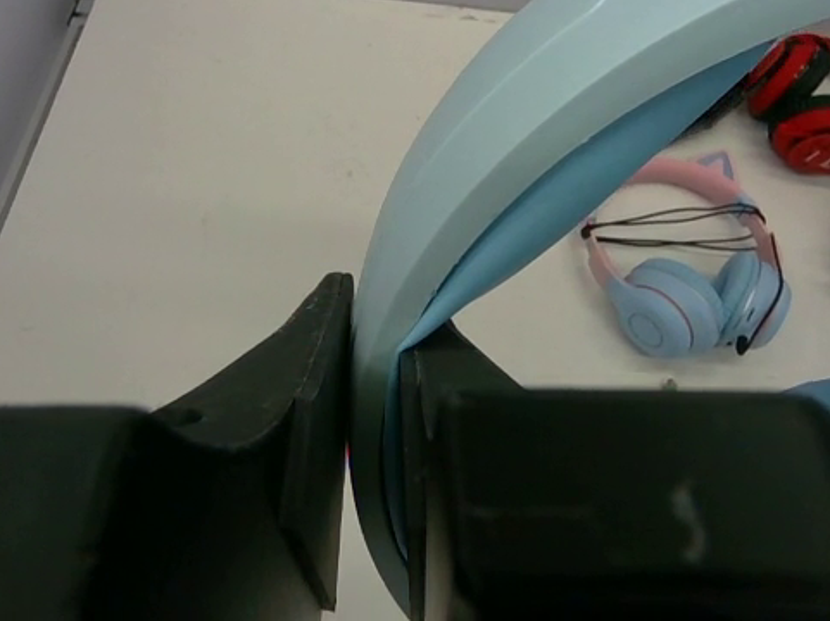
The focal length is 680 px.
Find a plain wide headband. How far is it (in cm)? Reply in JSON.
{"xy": [596, 76], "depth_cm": 8.4}
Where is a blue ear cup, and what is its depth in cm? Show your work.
Pixel: (668, 306)
Endpoints: (652, 259), (684, 355)
Span in pixels = √((684 − 652)² + (355 − 259)²) = 101 px
Real span ≈ 8.2 cm
Distance = focal length × real span / span in pixels = 680 × 8.2 / 101 = 55.2 cm
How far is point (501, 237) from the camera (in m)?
0.10
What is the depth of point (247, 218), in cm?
62.5
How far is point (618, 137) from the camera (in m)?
0.09
